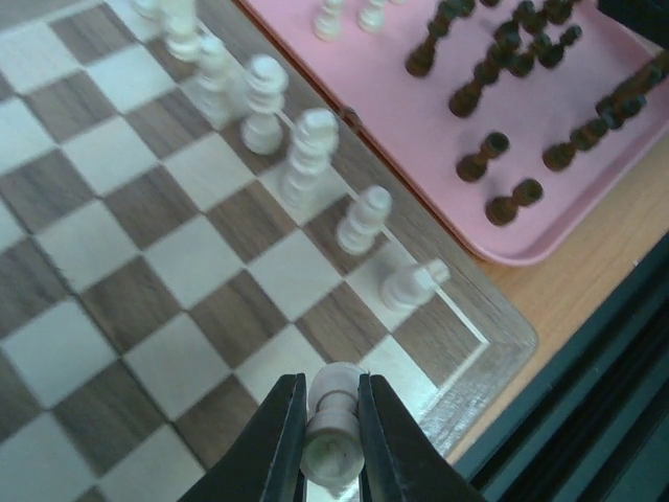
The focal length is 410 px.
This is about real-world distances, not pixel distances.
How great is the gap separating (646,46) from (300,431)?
0.37 metres

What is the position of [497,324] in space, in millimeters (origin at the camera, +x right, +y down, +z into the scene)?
(76, 33, 187)

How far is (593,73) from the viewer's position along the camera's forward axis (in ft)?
0.94

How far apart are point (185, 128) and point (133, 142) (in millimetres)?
24

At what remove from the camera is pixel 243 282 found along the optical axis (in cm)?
17.0

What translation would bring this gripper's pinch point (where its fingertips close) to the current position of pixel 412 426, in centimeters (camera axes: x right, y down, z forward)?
(1.3, -0.6, -2.8)

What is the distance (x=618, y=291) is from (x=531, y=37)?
18.3 cm

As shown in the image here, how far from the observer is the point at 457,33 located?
27.3 centimetres

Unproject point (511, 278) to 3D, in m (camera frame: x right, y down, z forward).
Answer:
(0.100, 0.014, 0.224)

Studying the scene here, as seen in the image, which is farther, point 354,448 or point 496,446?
point 496,446

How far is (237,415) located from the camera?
6.04 inches

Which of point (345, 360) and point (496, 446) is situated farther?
point (496, 446)

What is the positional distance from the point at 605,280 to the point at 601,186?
2.25 inches

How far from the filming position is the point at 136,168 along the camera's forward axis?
177 mm

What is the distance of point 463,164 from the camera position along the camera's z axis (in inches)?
9.07

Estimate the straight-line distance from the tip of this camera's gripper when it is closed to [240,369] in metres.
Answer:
0.07

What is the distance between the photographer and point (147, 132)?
0.18 m

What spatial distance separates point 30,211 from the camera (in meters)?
0.16

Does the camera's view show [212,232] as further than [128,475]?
Yes

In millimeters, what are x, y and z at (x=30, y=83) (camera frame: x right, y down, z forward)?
(-134, -76, 180)

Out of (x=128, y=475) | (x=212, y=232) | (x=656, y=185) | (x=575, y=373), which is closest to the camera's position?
(x=128, y=475)

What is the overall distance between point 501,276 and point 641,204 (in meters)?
0.12

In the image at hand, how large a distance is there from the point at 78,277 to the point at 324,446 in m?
0.14

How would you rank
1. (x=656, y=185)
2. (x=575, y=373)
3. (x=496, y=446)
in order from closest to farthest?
(x=496, y=446) → (x=575, y=373) → (x=656, y=185)

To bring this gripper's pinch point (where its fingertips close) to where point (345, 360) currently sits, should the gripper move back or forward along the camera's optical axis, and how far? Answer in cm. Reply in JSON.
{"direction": "forward", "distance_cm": 7.3}

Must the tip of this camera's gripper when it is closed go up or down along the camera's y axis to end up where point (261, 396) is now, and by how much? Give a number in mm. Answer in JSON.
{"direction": "down", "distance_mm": 21}

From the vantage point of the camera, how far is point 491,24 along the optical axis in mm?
282
